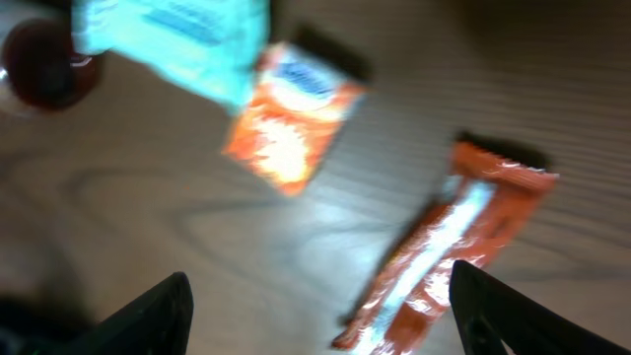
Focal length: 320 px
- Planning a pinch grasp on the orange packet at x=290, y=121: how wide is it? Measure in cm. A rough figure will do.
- 5 centimeters, roughly.
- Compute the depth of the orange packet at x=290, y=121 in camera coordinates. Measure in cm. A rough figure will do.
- The camera is 17 centimeters from the orange packet at x=290, y=121.
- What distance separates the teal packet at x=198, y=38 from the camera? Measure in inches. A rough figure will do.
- The depth is 7 inches.
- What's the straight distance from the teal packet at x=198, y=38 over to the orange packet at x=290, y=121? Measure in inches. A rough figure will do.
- Best guess: 3 inches.
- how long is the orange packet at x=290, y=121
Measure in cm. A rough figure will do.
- Maybe 7 centimeters.
